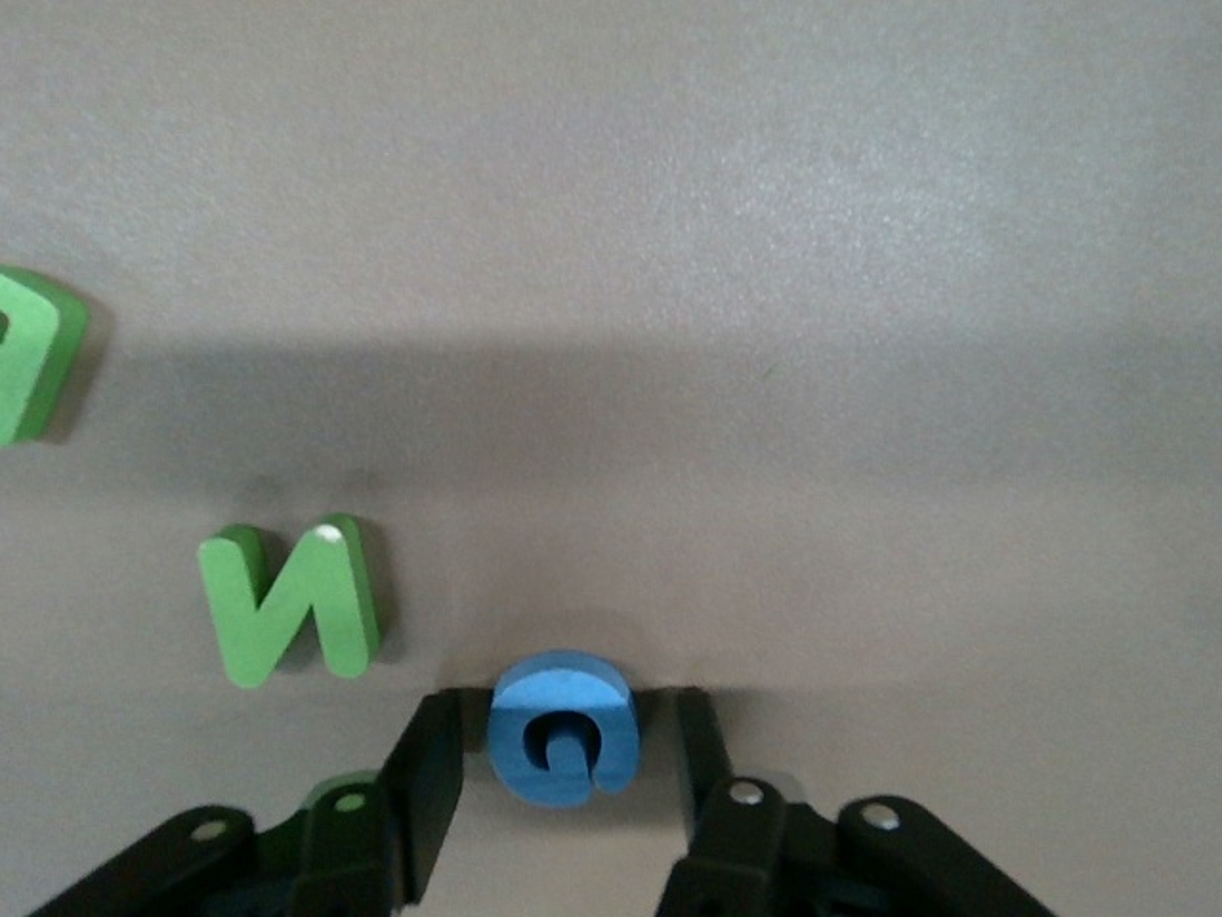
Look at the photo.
[request] More than 6 cm wide: is that true of the rounded blue letter at <556, 728>? (Y/N)
[reply] N
